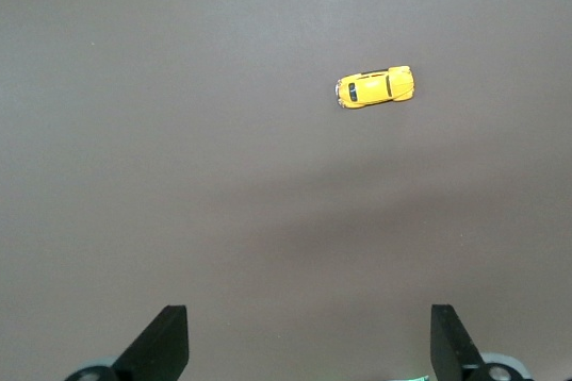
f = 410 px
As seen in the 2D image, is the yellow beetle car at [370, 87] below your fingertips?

No.

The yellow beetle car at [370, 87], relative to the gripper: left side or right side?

Right.

